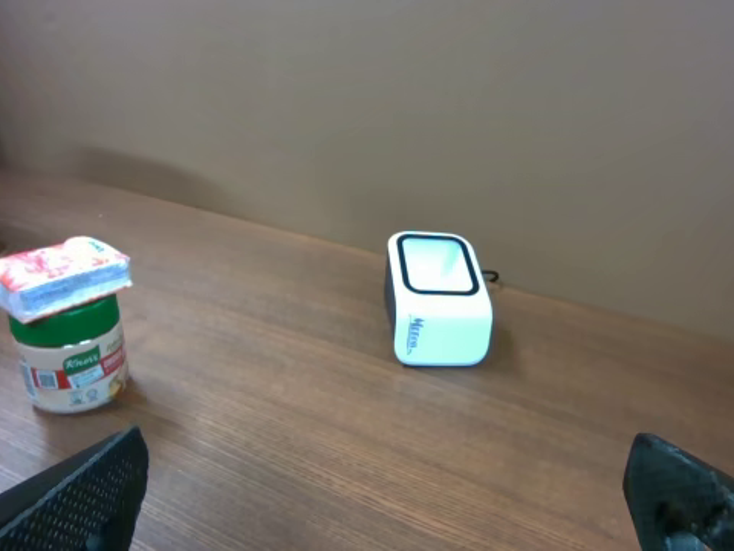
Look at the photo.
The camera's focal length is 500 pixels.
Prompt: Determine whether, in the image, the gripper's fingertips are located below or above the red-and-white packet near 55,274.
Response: In the image, the gripper's fingertips are below the red-and-white packet near 55,274.

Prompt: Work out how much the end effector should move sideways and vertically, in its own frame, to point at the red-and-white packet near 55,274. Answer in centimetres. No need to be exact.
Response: It's 21 centimetres to the left and 6 centimetres down in the gripper's frame.

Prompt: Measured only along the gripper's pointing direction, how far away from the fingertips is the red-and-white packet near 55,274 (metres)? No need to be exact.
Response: Looks like 0.21 metres.

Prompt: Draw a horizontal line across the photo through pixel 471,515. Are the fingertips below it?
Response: No.

